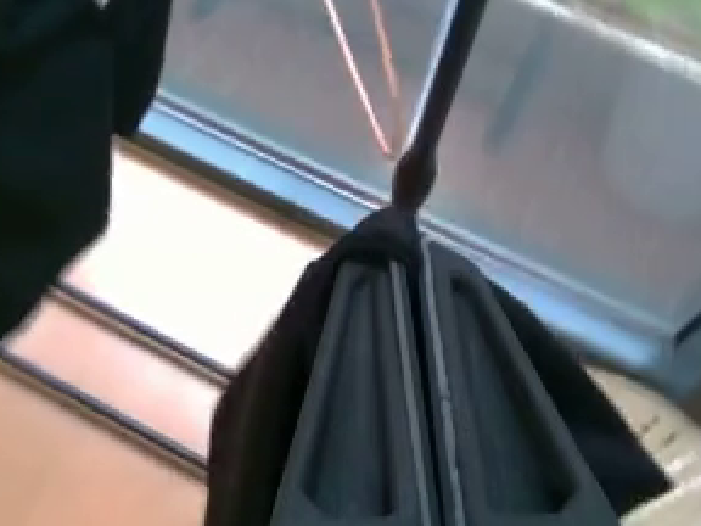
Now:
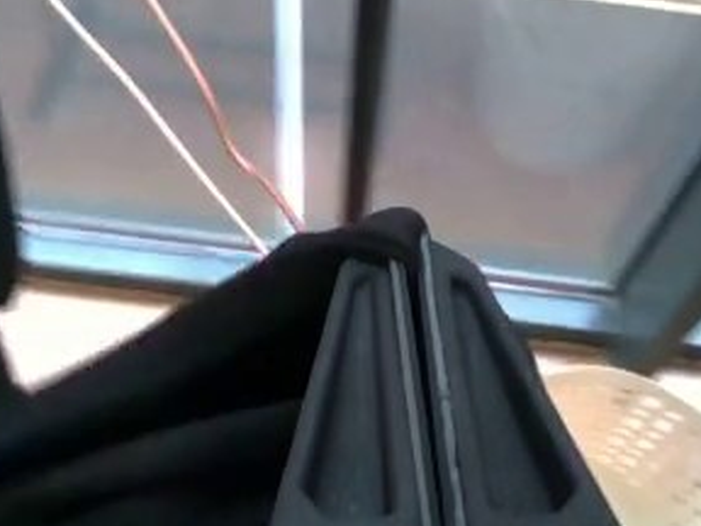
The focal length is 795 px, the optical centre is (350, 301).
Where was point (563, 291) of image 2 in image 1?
[623, 318]
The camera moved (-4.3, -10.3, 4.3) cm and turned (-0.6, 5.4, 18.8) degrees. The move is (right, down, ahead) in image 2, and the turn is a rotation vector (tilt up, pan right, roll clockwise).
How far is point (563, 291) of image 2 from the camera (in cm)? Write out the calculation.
In image 1: (623, 318)
Lens distortion: small
Without the rotation = (623, 318) rotated by (0.6, -5.4, -18.8) degrees = (533, 235)
Parallax in y = 235 - 291 = -56 px
Pixels from centre = 235 - 301 = -66 px
Depth = (focal length · move down - pixels from centre · move ahead) / parallax = (795 · (-10.3) - (-66) · 4.3) / (-56) = (-8188.5 - (-283.8)) / (-56) = -7904.7 / (-56) = 141.2 cm
